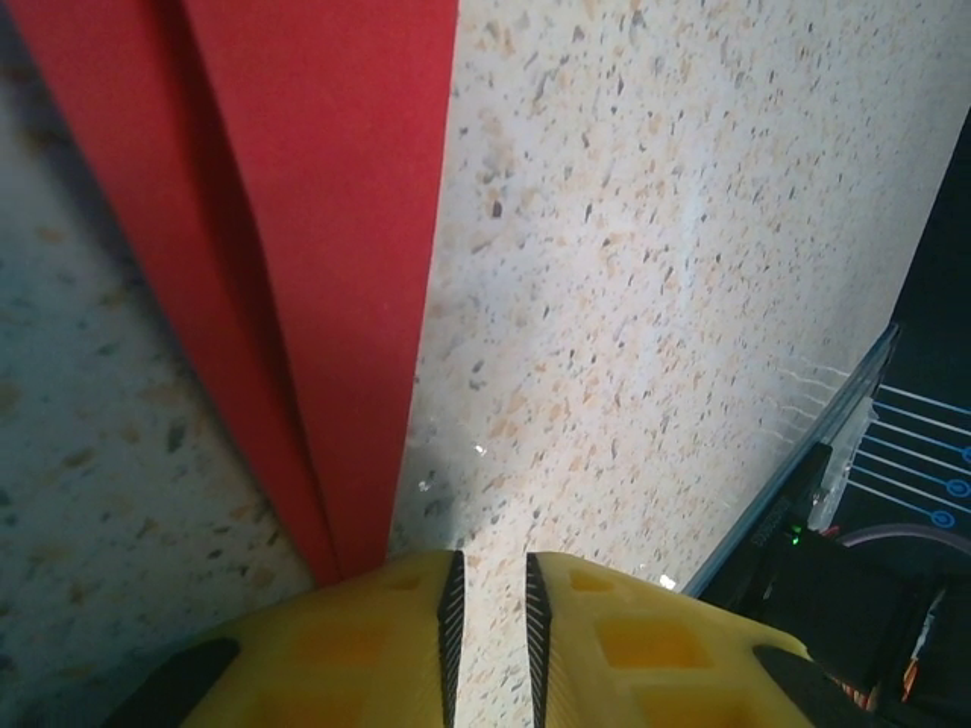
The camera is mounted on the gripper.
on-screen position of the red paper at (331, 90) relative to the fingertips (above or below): above
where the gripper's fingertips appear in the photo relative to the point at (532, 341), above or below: below
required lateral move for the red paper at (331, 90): left
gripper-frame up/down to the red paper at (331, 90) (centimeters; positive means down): -7.1
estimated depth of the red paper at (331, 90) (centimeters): 5.3
